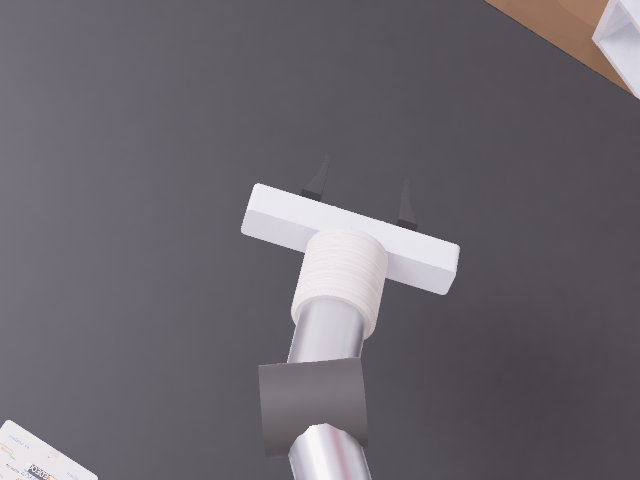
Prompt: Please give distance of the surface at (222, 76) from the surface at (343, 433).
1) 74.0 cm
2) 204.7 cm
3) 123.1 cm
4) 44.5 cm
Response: 4)

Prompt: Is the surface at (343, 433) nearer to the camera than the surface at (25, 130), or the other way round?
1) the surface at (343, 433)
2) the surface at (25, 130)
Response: 1)

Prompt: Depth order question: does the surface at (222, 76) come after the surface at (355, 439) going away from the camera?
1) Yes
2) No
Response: 1)

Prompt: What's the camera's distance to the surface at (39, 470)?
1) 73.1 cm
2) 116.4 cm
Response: 2)

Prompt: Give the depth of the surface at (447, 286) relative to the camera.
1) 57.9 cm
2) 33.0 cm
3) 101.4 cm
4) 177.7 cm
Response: 3)

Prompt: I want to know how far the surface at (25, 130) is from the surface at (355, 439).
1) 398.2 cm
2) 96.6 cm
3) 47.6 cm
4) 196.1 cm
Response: 3)

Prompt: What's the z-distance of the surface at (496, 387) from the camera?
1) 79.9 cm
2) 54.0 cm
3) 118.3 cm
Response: 3)

